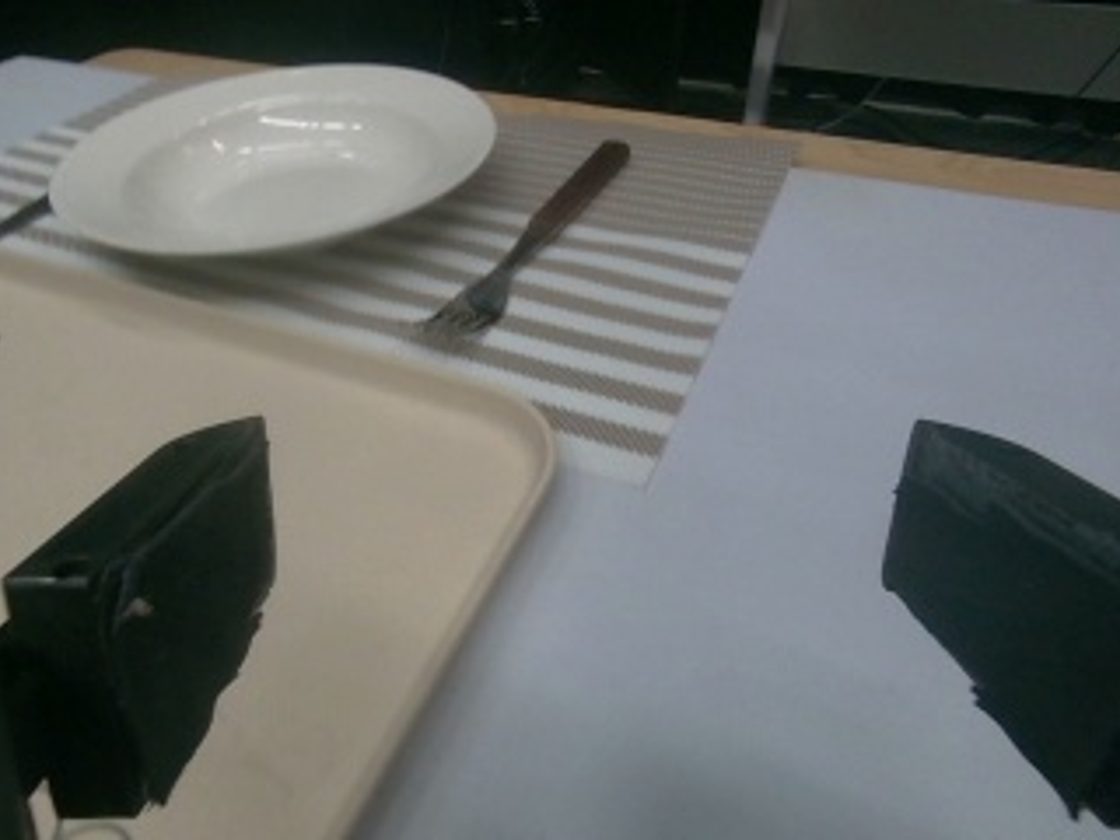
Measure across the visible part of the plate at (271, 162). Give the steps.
True size ≈ 20.8 cm
Opposite edges: (50, 192), (496, 128)
Size in the image = √((496 − 50)² + (192 − 128)²) = 451 px
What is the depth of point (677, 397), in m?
0.272
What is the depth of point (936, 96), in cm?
185.2
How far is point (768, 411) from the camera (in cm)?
26.5
